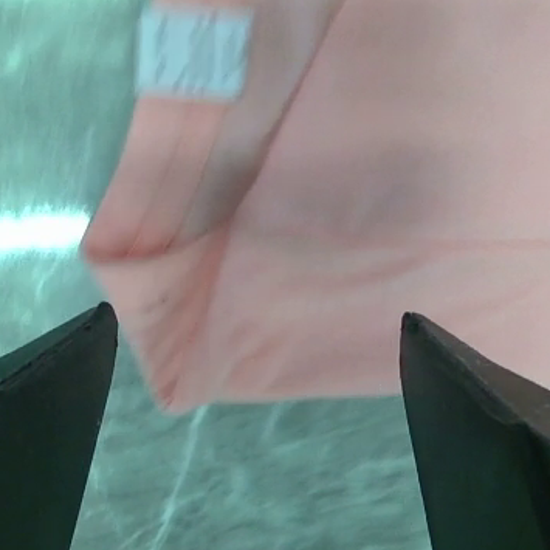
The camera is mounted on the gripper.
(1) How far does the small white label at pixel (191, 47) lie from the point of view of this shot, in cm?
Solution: 19.3
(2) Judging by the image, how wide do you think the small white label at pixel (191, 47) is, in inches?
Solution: 1.4
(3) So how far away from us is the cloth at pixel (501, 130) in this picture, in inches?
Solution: 8.6
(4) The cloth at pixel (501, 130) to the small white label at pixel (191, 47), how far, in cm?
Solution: 11.3
